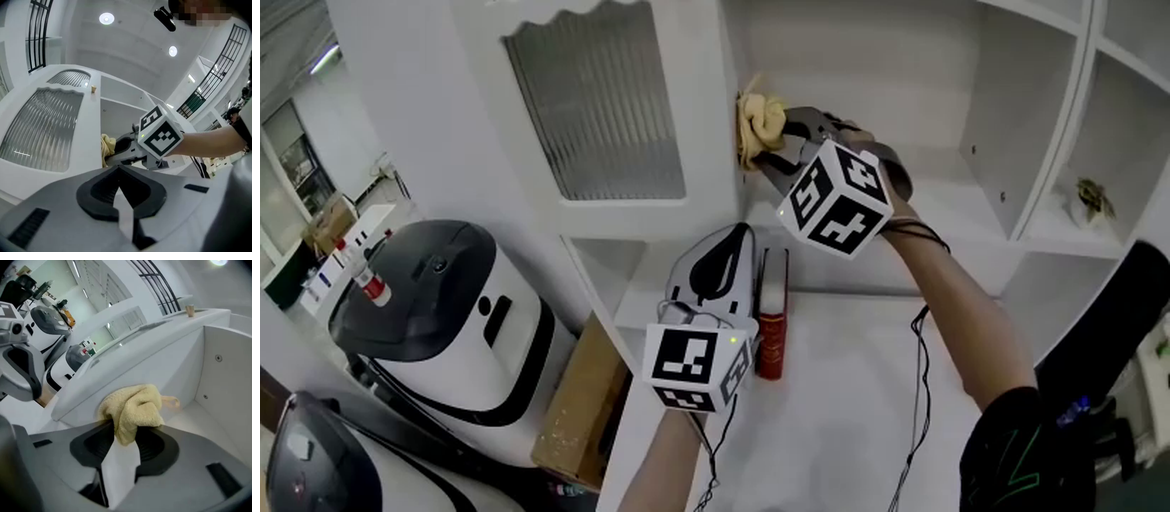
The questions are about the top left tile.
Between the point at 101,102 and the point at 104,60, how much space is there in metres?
3.301

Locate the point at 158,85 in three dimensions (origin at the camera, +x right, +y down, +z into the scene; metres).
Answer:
(1.760, -2.160, 3.599)

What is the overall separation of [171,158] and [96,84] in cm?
53.3

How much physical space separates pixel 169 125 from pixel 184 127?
1.579 metres

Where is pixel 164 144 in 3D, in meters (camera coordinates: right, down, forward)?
(0.066, 0.031, 0.121)

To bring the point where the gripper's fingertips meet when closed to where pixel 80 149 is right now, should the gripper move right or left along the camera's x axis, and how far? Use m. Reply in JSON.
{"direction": "left", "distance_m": 0.077}

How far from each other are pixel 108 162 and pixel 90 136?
0.080 metres

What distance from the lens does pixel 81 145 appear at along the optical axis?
0.124 m

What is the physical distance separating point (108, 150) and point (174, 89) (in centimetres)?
525.1

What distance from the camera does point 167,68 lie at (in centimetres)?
289.6

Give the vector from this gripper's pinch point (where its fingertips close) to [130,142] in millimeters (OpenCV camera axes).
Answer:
(17, -13, 78)

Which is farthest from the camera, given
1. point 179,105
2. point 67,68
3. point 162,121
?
point 179,105

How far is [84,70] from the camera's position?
1.159ft

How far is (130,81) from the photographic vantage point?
128.46 inches

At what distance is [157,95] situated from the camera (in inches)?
160.03

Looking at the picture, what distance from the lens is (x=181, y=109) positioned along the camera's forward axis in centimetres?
352.2

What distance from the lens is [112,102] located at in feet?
0.968

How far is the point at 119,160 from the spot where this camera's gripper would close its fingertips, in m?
0.053

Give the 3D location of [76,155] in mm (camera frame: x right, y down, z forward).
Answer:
(-87, 53, 109)

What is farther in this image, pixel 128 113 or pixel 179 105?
pixel 179 105

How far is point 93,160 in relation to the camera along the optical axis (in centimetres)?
12.0

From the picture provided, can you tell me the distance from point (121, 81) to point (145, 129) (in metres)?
0.525

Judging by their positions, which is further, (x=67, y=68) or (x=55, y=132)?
(x=67, y=68)

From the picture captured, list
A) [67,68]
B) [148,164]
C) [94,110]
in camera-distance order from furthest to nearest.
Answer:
[67,68]
[94,110]
[148,164]

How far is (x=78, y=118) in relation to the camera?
0.153 m

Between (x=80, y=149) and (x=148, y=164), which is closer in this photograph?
(x=80, y=149)

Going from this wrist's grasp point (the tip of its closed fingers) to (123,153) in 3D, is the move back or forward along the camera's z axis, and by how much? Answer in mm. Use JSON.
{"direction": "forward", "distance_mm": 57}
